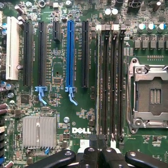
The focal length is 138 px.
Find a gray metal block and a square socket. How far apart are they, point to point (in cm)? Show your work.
Gray metal block: at (39, 131), depth ≈ 18.9 cm
Square socket: at (155, 93), depth ≈ 18.6 cm
Offset across the image ≈ 16.7 cm
Depth offset = 18.9 - 18.6 = 0.3 cm
Total distance = sqrt(offset across the image^2 + depth offset^2) = sqrt(16.7^2 + 0.3^2) = 16.7 cm
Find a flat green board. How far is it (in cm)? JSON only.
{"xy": [84, 115], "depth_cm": 19.4}
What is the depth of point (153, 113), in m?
0.18
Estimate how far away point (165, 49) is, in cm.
18.7
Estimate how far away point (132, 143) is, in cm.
18.9
